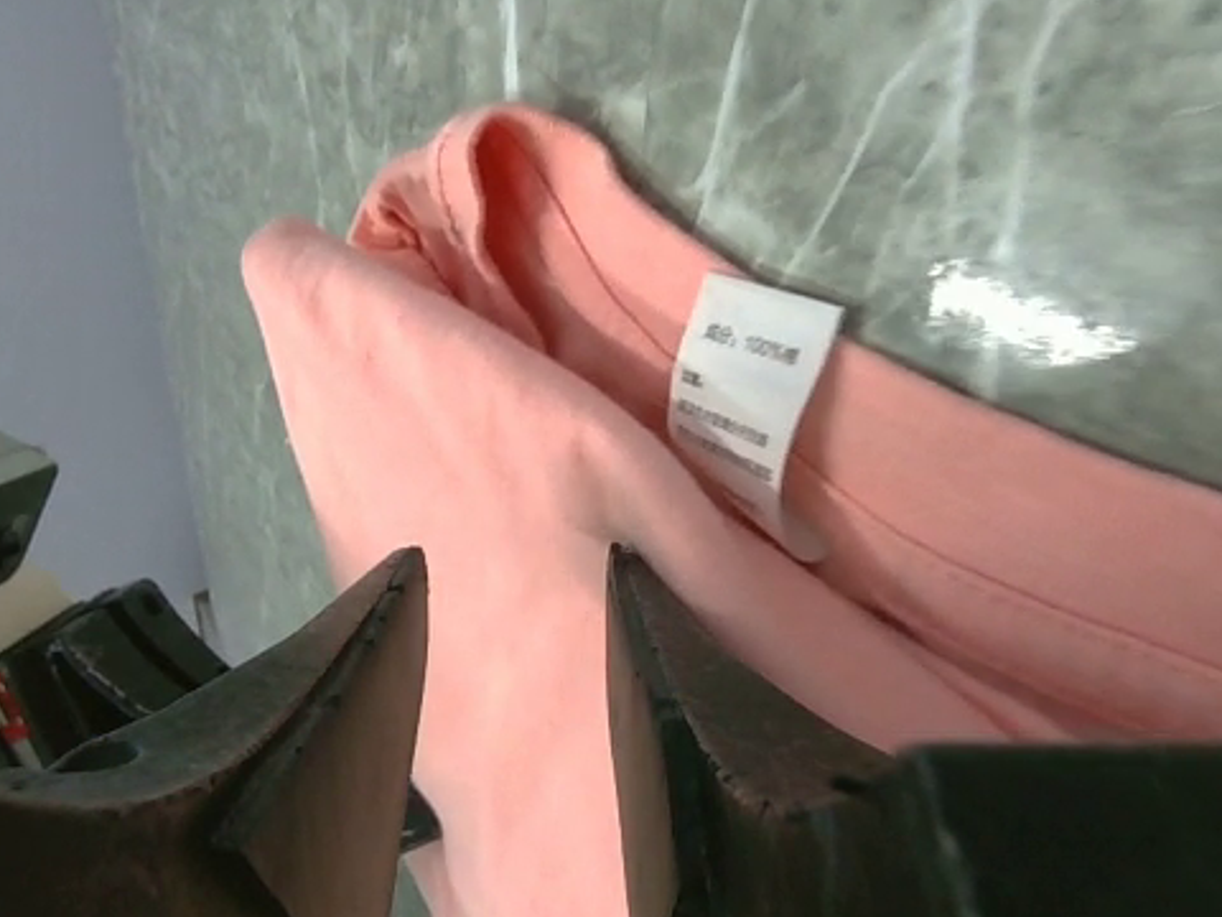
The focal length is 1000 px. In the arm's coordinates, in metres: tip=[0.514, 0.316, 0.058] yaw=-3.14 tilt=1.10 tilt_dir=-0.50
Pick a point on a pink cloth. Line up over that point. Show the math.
Pink cloth: at (1019, 582)
Spot straight below the gripper: (585, 546)
Offset right in the picture ≈ 0.058 m
Offset up in the picture ≈ 0.020 m, ignoring height (the point only appears below the landing spot because of the viewpoint)
Picture right, in the arm's axes = (cos(yaw), sin(yaw)) = (cos(-3.14), sin(-3.14)) = (-1.000, -0.002)
Picture up, in the arm's axes = (-sin(yaw), cos(yaw)) = (0.002, -1.000)
Move = offset right * picture right + offset up * picture up = 0.058 * (-1.000, -0.002) + 0.020 * (0.002, -1.000) = (-0.058, -0.020) m
Goal = tip + move = (0.514, 0.316) + (-0.058, -0.020) = (0.456, 0.296) m
Length of the move = sqrt((-0.058)^2 + (-0.020)^2) = 0.061 m
Lined up before moving (within 0.02 m)? 0.061 >= 0.02, so no
